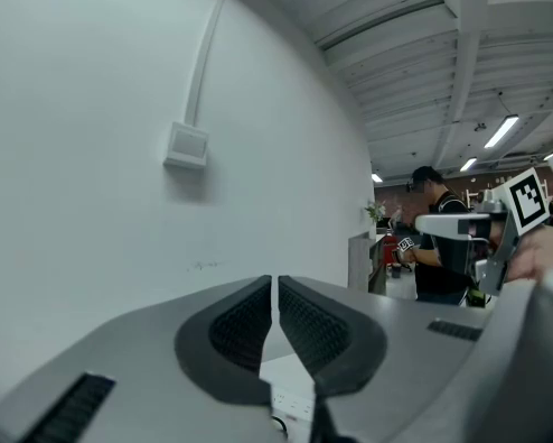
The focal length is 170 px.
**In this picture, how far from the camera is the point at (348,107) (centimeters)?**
133.7 cm.

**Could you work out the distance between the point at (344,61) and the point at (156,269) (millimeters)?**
1736 mm.

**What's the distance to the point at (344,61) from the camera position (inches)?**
37.7 in.

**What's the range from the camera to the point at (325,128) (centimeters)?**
87.7 cm.

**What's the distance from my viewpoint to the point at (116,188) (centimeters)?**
23.7 cm.

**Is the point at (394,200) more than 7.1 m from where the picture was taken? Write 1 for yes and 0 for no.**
0

